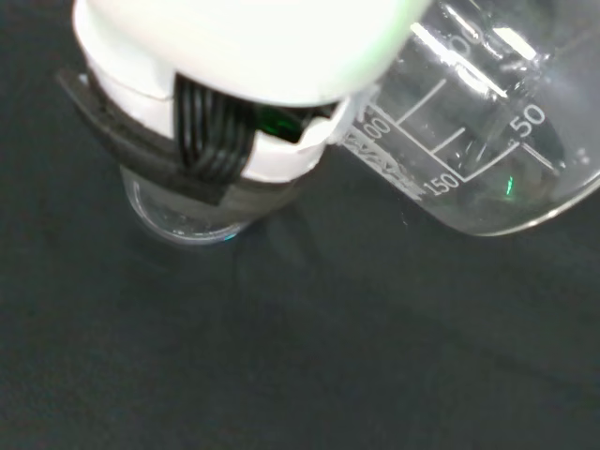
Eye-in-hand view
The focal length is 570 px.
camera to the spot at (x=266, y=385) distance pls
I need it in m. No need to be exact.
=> Estimated at 0.26 m.
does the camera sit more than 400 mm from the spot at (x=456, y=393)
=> no
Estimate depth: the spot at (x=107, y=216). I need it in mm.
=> About 258 mm from the camera.
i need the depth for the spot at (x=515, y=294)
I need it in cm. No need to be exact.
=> Roughly 30 cm from the viewpoint.
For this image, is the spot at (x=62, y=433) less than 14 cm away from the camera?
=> no
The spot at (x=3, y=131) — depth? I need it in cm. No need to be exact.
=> About 26 cm from the camera.
